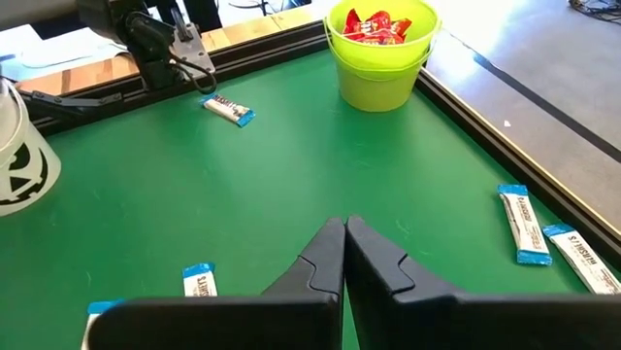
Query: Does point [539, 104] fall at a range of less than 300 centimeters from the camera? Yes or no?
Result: yes
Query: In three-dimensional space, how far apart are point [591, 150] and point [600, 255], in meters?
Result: around 1.598 meters
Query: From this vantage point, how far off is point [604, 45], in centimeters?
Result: around 206.7 centimeters
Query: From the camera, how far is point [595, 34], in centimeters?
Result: around 214.6 centimeters
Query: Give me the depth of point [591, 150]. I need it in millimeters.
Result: around 1519 millimeters
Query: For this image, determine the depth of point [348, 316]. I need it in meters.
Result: around 0.301 meters
